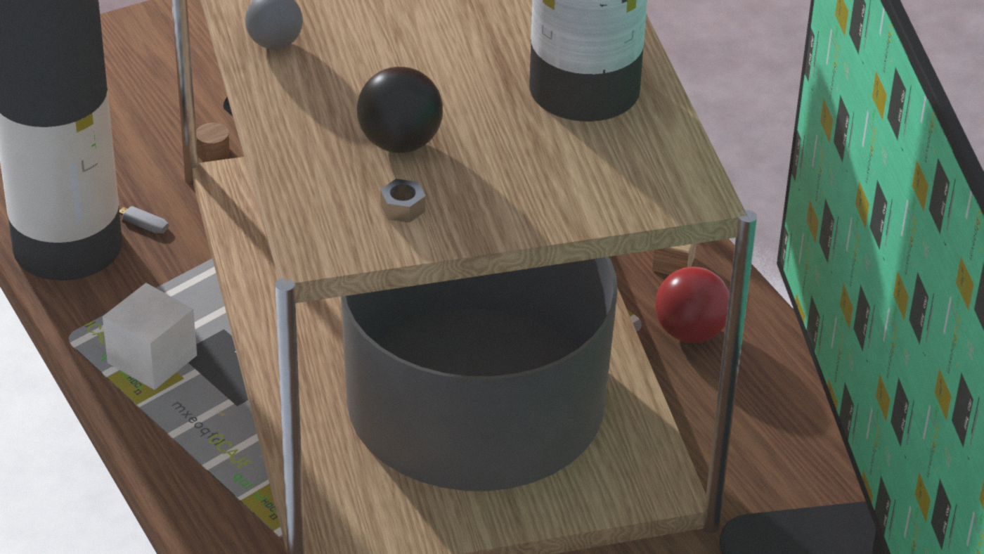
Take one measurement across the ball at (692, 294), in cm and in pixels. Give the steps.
Real size ≈ 5.7 cm
Endpoints: (687, 341), (695, 267)
Size in pixels = √((695 − 687)² + (341 − 267)²) = 74 px
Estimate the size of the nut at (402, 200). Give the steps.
Real size ≈ 2.8 cm
Endpoints: (380, 200), (424, 200)
Size in pixels = 424 − 380 = 44 px
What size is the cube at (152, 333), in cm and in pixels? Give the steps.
Real size ≈ 7.5 cm
Endpoints: (112, 366), (186, 306)
Size in pixels = √((186 − 112)² + (366 − 306)²) = 95 px
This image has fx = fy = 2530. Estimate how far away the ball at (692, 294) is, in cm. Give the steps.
Depth = focal length × real size / size in pixels = 2530 × 5.7 / 74 = 194.9 cm
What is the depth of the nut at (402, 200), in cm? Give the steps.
Depth = focal length × real size / size in pixels = 2530 × 2.8 / 44 = 161.0 cm
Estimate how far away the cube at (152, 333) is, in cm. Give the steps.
Depth = focal length × real size / size in pixels = 2530 × 7.5 / 95 = 199.7 cm
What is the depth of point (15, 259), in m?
2.03
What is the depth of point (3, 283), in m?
2.03
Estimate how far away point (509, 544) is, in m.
1.79
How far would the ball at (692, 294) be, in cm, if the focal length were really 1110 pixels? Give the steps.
Depth = focal length × real size / size in pixels = 1110 × 5.7 / 74 = 85.5 cm
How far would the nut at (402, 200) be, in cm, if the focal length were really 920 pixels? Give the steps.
Depth = focal length × real size / size in pixels = 920 × 2.8 / 44 = 58.5 cm
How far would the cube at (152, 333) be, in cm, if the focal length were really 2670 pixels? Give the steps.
Depth = focal length × real size / size in pixels = 2670 × 7.5 / 95 = 210.8 cm
